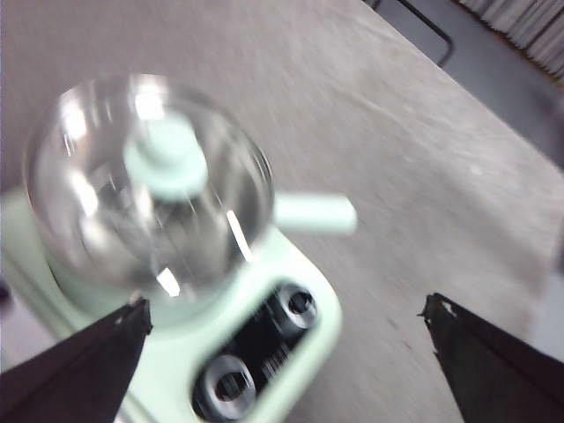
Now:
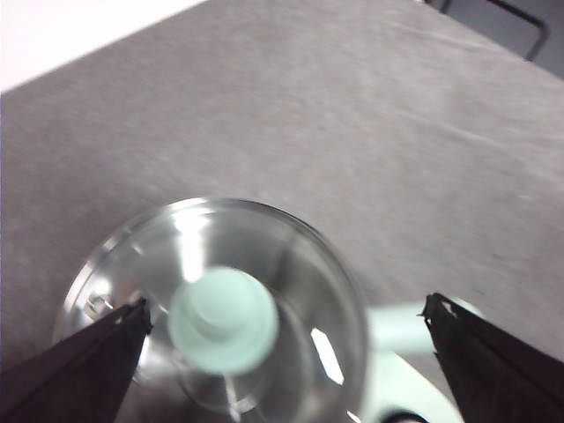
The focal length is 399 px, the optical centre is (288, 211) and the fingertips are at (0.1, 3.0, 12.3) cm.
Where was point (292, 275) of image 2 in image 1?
[221, 168]
